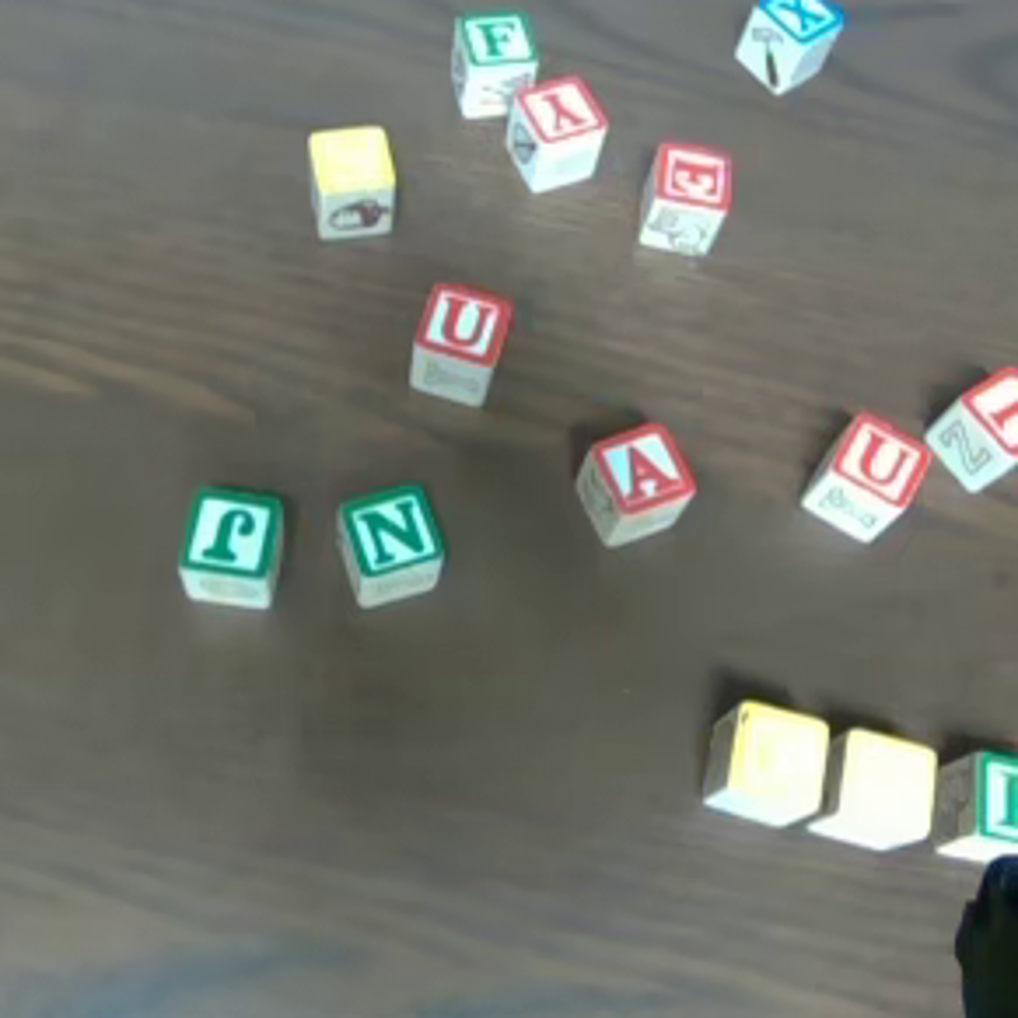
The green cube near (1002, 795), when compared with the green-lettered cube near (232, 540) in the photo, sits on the right.
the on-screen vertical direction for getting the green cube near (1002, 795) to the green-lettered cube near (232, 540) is up
